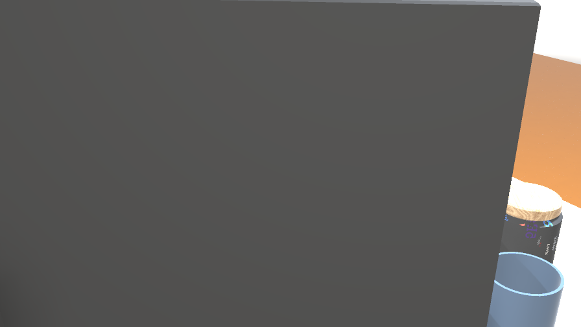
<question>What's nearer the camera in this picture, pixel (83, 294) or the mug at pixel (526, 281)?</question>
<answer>pixel (83, 294)</answer>
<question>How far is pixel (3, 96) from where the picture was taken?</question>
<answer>24.3 cm</answer>
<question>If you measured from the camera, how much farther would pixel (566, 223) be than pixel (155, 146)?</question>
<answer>62.3 cm</answer>
